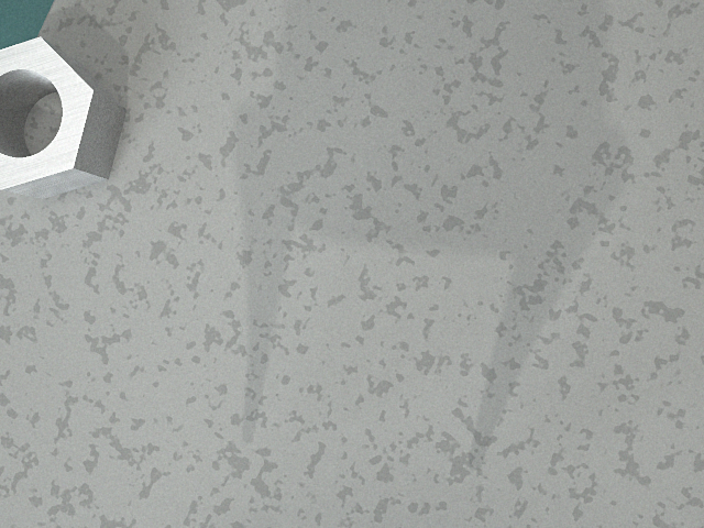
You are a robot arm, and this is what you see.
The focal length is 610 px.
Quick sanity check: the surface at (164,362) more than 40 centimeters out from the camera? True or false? False
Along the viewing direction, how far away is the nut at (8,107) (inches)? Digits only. 7.1
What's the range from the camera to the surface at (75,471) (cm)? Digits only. 18.7
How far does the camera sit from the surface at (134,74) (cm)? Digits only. 18.7
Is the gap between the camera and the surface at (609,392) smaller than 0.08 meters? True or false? False
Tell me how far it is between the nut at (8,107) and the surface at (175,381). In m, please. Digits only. 0.096
